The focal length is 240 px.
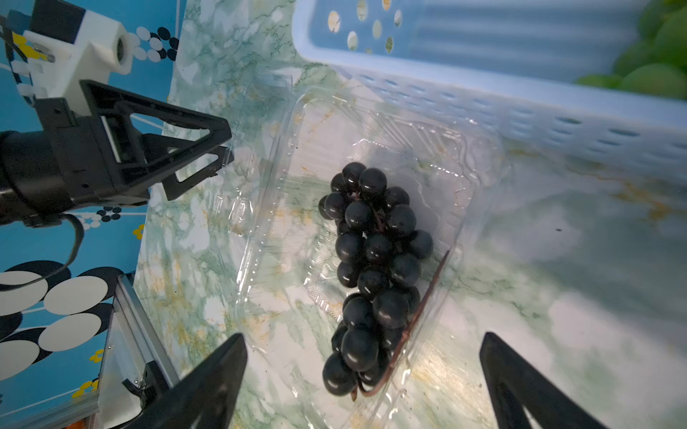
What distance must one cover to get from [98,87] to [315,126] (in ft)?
0.47

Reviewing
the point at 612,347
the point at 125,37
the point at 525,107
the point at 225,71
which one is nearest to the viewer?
the point at 525,107

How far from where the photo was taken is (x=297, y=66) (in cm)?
23.1

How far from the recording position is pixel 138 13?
0.37m

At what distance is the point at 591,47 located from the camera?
0.397 feet

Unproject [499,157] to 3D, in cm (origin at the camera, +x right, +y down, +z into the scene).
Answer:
(8.4, -2.9, 14.1)

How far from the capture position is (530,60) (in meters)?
0.13

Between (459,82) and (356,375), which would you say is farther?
(356,375)

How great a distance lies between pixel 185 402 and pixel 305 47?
129 millimetres

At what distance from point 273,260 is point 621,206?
0.815ft

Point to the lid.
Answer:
(253, 229)

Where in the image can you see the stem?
(407, 334)

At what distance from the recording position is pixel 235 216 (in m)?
0.27

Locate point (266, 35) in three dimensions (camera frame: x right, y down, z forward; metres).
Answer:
(-0.098, -0.176, 0.258)

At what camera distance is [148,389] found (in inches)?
14.43

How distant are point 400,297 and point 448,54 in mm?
147

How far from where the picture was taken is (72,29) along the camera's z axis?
17.6 cm

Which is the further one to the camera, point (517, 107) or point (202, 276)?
point (202, 276)

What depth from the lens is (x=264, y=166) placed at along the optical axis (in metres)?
0.25
